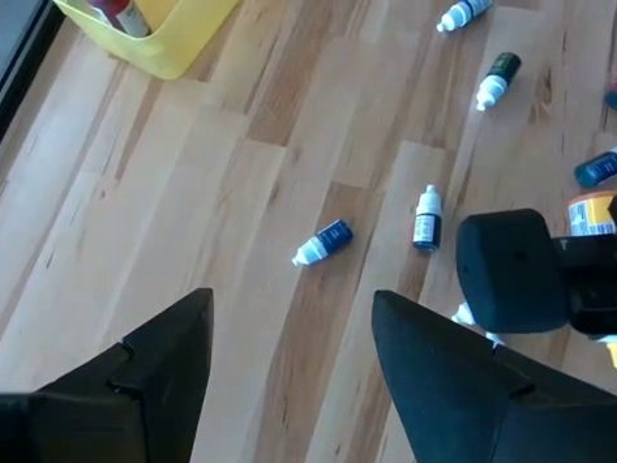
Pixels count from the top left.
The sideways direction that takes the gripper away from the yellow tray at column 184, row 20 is right.
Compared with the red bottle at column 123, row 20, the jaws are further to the right in the image.
